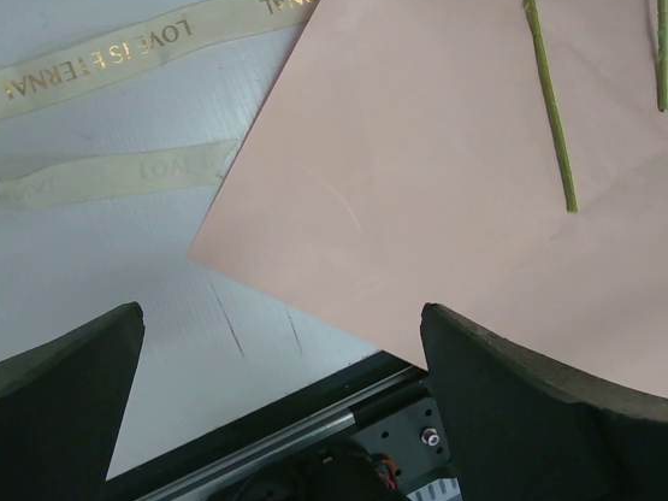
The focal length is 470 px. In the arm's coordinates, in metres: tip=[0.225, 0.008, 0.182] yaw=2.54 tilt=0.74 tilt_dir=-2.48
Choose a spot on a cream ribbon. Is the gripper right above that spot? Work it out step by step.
Cream ribbon: at (6, 93)
Where the gripper would land: (214, 240)
Offset right in the image ≈ -0.113 m
Offset up in the image ≈ 0.086 m
Image right, in the arm's axes = (cos(yaw), sin(yaw)) = (cos(2.54), sin(2.54)) = (-0.824, 0.566)
Image up, in the arm's axes = (-sin(yaw), cos(yaw)) = (-0.566, -0.824)
Move = offset right · image right + offset up · image up = -0.113 · (-0.824, 0.566) + 0.086 · (-0.566, -0.824) = (0.044, -0.135) m
Target = tip + move = (0.225, 0.008) + (0.044, -0.135) = (0.269, -0.127) m
Length of the move = √(0.044² + (-0.135)²) = 0.142 m
Lined up (within 0.02 m)? 0.142 ≥ 0.02, so no
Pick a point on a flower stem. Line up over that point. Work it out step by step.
Flower stem: at (530, 5)
Where the gripper would land: (214, 240)
Offset right in the image ≈ 0.221 m
Offset up in the image ≈ 0.159 m
Image right, in the arm's axes = (cos(yaw), sin(yaw)) = (cos(2.54), sin(2.54)) = (-0.824, 0.566)
Image up, in the arm's axes = (-sin(yaw), cos(yaw)) = (-0.566, -0.824)
Move = offset right · image right + offset up · image up = 0.221 · (-0.824, 0.566) + 0.159 · (-0.566, -0.824) = (-0.272, -0.006) m
Target = tip + move = (0.225, 0.008) + (-0.272, -0.006) = (-0.047, 0.002) m
Length of the move = √((-0.272)² + (-0.006)²) = 0.272 m
Lined up before the move (within 0.02 m)? 0.272 ≥ 0.02, so no
